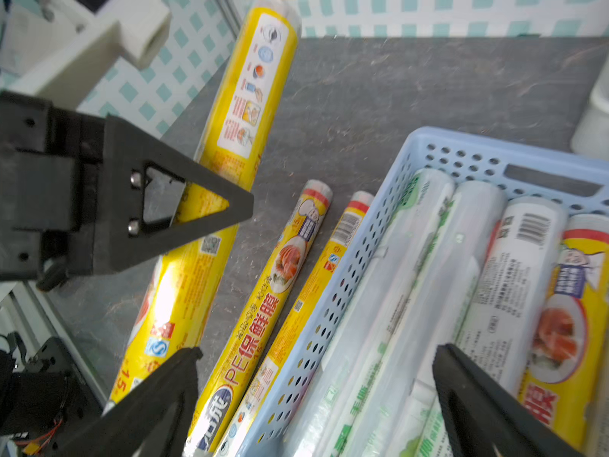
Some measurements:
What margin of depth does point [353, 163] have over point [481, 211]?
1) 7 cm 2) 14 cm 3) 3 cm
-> 2
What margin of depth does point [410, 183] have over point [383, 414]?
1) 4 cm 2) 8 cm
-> 2
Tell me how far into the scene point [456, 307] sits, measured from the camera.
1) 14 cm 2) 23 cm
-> 2
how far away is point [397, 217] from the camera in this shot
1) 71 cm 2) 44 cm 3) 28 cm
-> 3
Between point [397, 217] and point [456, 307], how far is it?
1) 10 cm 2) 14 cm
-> 1
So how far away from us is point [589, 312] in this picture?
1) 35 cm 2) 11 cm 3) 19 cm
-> 3
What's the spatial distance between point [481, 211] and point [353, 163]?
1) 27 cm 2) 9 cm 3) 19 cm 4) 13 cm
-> 3
